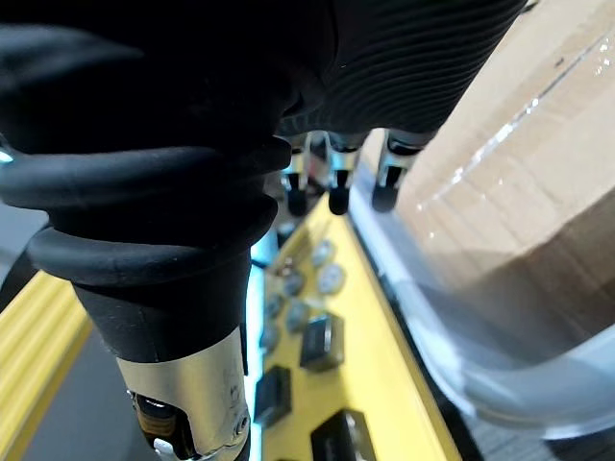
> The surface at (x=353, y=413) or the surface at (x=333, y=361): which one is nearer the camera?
the surface at (x=353, y=413)
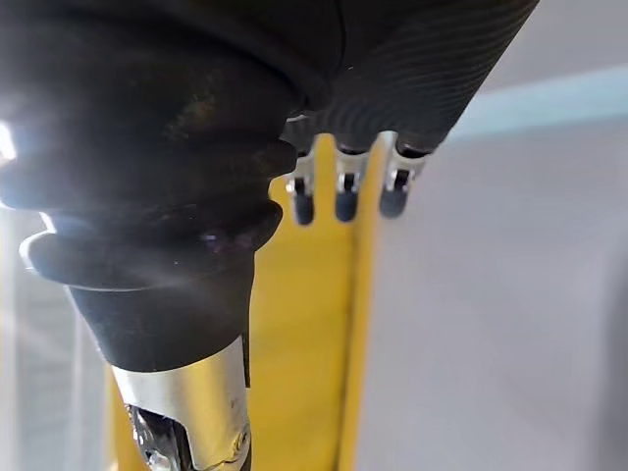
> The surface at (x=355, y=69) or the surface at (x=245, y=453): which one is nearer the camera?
the surface at (x=355, y=69)
